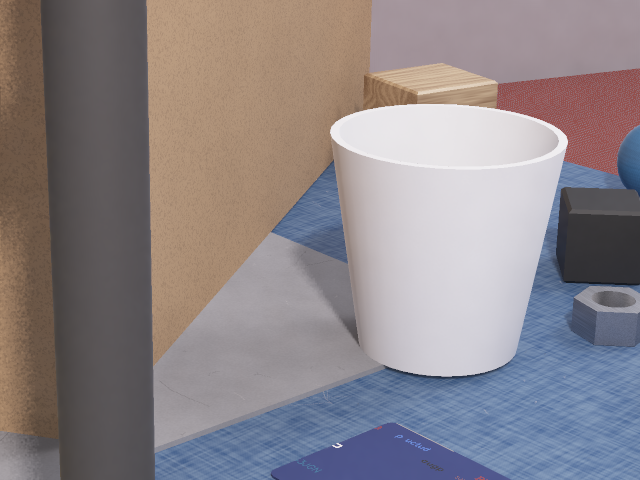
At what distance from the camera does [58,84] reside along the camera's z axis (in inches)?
12.14

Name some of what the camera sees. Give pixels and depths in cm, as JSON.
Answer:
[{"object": "block", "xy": [599, 236], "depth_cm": 60.7}]

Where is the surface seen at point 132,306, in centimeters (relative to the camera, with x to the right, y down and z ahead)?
(-4.1, 1.4, 32.6)

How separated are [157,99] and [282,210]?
18.1 cm

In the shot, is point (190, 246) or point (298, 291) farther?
point (298, 291)

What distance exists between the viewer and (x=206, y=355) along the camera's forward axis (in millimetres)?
537

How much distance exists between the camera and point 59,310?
1.075ft

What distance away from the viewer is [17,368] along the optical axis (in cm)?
47.0

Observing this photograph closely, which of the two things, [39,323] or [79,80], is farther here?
[39,323]

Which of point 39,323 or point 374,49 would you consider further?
point 374,49

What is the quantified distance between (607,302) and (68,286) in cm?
29.9

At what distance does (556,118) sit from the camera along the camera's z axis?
13.591 feet

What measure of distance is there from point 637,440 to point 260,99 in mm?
223

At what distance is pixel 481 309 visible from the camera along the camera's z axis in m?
0.514

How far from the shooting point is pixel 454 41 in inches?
172.53

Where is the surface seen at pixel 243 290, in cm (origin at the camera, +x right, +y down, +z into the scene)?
(-3.0, 2.0, 59.6)

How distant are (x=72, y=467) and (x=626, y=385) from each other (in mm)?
247

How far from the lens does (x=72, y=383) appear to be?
0.331m
